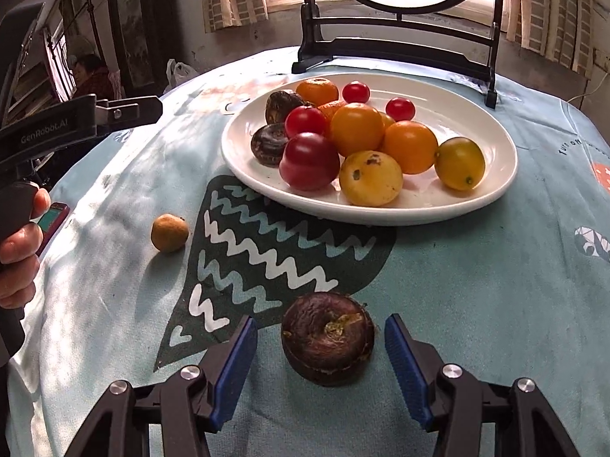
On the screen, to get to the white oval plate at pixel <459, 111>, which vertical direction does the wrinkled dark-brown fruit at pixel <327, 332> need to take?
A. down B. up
B.
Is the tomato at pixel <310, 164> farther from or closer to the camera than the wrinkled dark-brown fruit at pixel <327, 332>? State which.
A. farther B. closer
A.
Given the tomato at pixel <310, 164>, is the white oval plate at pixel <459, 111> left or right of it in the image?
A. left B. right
B.
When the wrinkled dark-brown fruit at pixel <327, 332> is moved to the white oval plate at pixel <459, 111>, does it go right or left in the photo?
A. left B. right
B.
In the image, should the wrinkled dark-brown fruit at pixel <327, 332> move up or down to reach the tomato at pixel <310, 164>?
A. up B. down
A.
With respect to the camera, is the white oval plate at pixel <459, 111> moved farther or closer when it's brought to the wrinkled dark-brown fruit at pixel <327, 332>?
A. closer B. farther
A.
